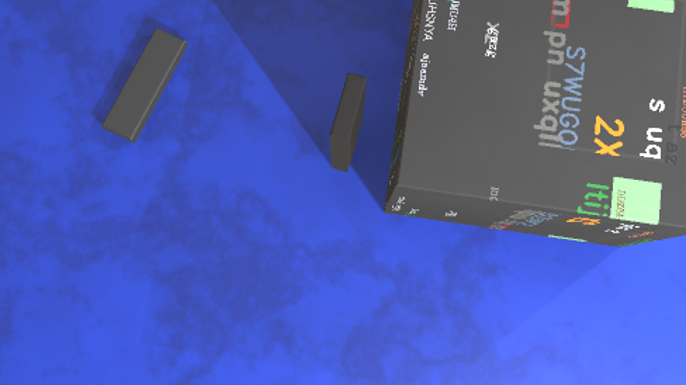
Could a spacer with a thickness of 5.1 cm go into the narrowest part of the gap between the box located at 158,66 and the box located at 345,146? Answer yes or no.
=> Yes
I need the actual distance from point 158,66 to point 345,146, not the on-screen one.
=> 12.4 cm
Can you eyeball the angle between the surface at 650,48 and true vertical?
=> 90 degrees
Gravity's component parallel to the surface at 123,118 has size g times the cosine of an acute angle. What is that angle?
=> 90 degrees
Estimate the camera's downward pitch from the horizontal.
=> 81 degrees
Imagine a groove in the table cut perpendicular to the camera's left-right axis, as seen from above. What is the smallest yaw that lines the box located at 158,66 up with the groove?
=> 27 degrees
